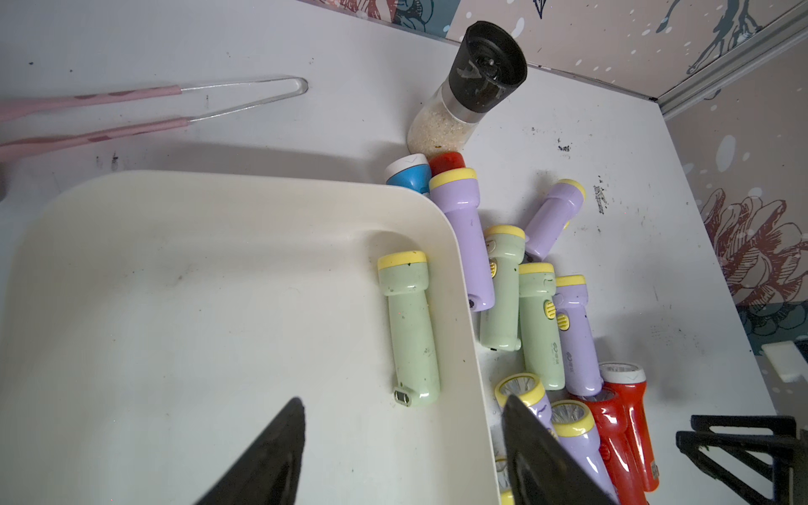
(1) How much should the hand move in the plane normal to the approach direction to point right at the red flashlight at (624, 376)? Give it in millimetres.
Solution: 243 mm to the right, 169 mm down
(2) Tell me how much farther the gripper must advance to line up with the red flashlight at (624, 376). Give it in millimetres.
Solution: 153 mm
